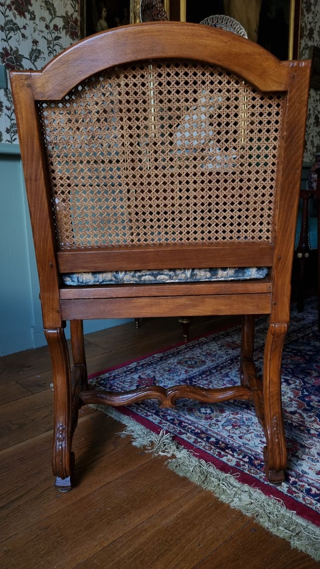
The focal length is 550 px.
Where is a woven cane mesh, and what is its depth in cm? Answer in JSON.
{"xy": [162, 156], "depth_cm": 104.9}
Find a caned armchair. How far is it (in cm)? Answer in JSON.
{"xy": [164, 199], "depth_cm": 108.1}
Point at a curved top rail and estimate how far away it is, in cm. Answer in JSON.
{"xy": [159, 49], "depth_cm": 94.6}
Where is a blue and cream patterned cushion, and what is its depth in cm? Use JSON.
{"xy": [166, 275], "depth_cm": 110.9}
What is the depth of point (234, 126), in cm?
103.5
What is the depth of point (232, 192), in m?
1.080
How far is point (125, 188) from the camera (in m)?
1.069
